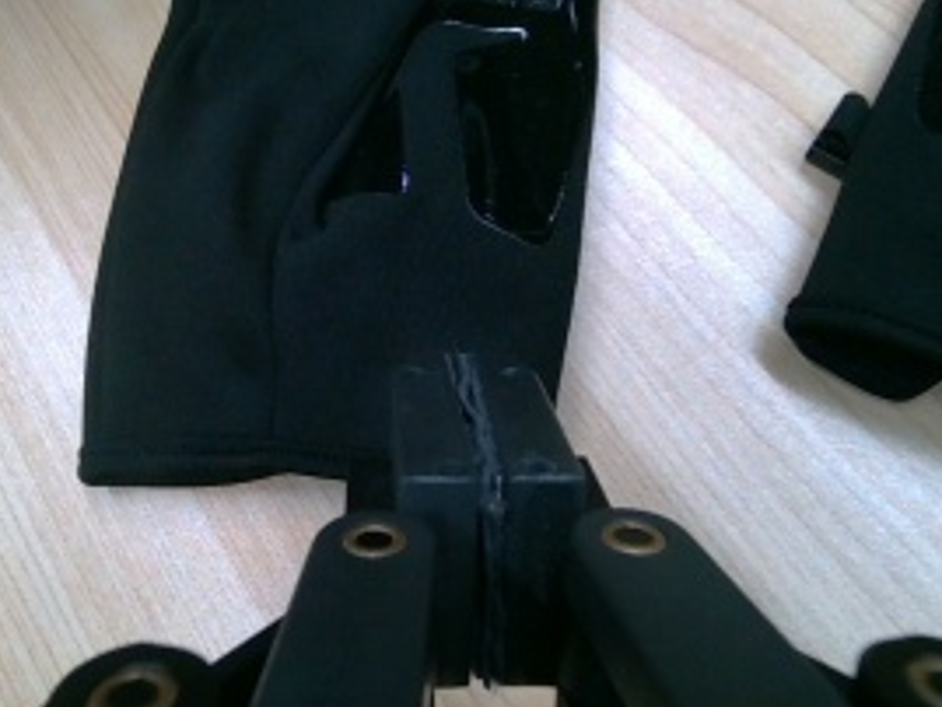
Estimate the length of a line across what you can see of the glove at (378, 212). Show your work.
True size ~ 9.6 cm
Edge pixels: (114, 204), (580, 219)
Size in pixels = sqrt((580 - 114)**2 + (219 - 204)**2) = 466 px
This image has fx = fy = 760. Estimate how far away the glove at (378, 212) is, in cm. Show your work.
Distance = focal length * true size / size in pixels = 760 * 9.6 / 466 = 15.7 cm
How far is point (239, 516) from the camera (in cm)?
14.9
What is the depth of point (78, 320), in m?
0.166
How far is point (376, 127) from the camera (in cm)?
15.4
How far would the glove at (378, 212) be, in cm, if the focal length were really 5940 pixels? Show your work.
Distance = focal length * true size / size in pixels = 5940 * 9.6 / 466 = 122.4 cm
